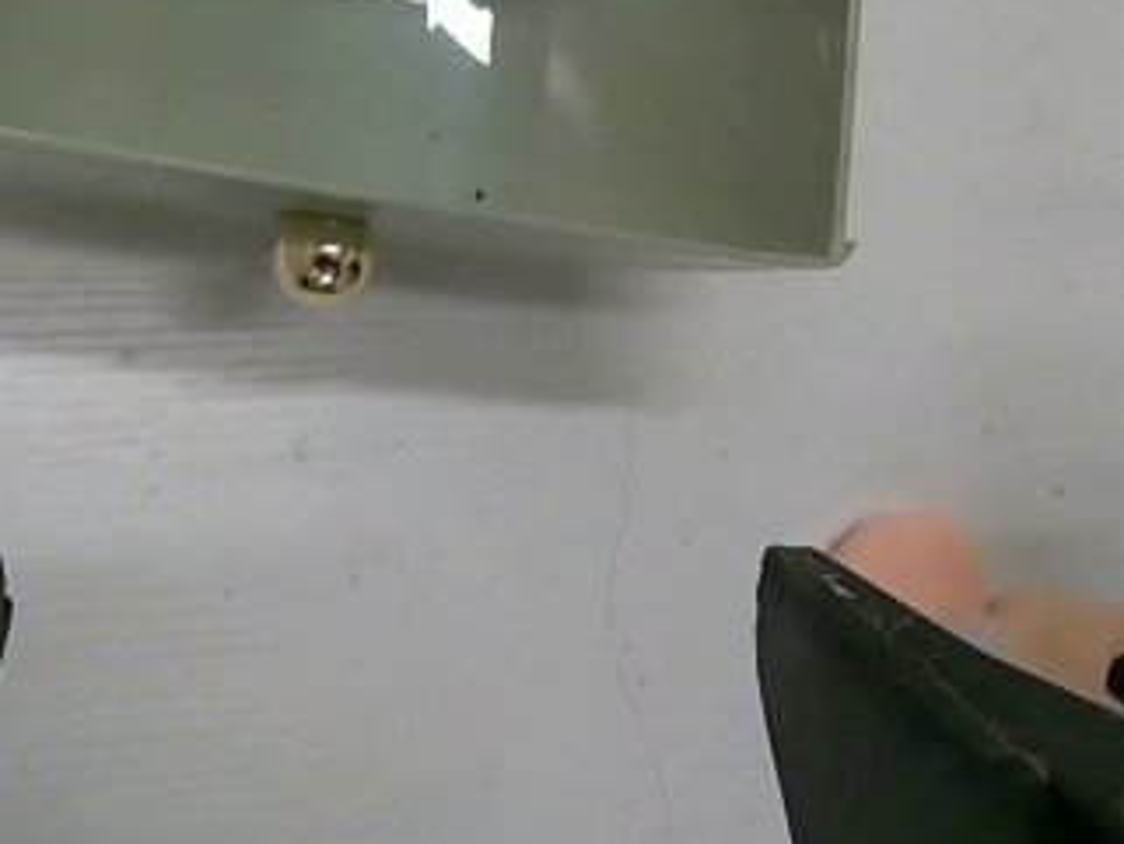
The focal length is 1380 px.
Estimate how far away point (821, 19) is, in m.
0.305
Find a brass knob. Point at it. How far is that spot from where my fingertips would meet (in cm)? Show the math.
Where the fingertips would meet: at (372, 574), depth ≈ 14.9 cm
Brass knob: at (323, 257), depth ≈ 28.5 cm
Ahead = object depth - fingertip depth = 28.5 - 14.9 = 13.6 cm
Right of the fingertips ≈ -1.5 cm
Down from the fingertips ≈ -5.0 cm
Distance = sqrt(ahead^2 + right^2 + down^2) = sqrt(13.6^2 + (-1.5)^2 + (-5.0)^2) = 14.6 cm
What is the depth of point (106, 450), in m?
0.325
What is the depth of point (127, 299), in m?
0.328
